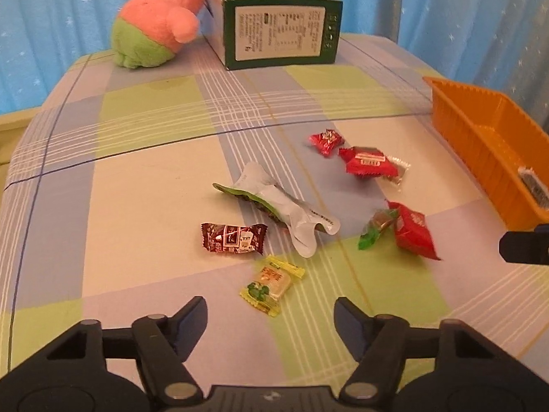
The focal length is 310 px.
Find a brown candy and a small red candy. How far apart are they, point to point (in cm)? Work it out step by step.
Brown candy: pixel (233, 238), depth ≈ 23.7 cm
Small red candy: pixel (325, 142), depth ≈ 32.6 cm
Difference across the image ≈ 13.5 cm
Depth difference = 32.6 − 23.7 = 8.9 cm
Total distance = √(difference across the image² + depth difference²) = √(13.5² + 8.9²) = 16.2 cm
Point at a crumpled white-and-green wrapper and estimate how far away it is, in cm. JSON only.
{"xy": [280, 202], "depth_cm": 25.4}
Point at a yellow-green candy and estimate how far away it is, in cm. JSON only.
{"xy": [272, 283], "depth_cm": 22.0}
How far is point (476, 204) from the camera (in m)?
0.304
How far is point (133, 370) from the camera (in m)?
0.177
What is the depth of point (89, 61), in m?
0.500
